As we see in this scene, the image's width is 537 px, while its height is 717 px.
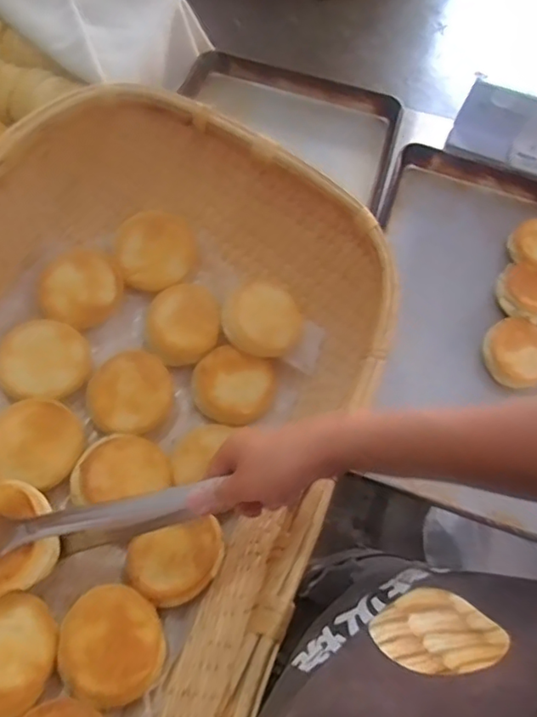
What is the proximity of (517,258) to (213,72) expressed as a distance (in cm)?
65.9

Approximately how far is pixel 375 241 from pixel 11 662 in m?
0.57

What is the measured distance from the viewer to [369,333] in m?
0.67

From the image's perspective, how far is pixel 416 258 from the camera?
37.15 inches

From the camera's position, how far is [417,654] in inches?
13.13

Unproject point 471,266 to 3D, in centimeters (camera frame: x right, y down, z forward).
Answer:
(34.4, -15.9, 95.4)

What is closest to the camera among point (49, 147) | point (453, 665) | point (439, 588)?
point (453, 665)

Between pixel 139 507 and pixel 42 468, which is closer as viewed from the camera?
pixel 139 507

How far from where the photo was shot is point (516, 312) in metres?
0.87

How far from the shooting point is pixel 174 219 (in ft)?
2.27

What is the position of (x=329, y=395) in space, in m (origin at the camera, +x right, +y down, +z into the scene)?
(0.074, 0.043, 0.696)

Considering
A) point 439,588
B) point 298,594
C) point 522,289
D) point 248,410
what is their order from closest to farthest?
point 439,588 → point 298,594 → point 248,410 → point 522,289

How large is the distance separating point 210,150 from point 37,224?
222mm

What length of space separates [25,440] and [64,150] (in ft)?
1.06

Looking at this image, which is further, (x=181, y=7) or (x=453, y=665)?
(x=181, y=7)

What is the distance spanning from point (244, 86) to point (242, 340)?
2.037 feet

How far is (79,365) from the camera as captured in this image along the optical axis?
665mm

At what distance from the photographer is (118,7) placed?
96.3 centimetres

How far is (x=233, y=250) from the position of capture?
2.446 ft

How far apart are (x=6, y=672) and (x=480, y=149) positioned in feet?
3.63

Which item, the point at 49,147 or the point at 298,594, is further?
the point at 49,147

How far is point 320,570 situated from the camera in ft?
1.75

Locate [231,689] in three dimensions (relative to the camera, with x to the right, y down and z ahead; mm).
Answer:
(-29, 258, 464)
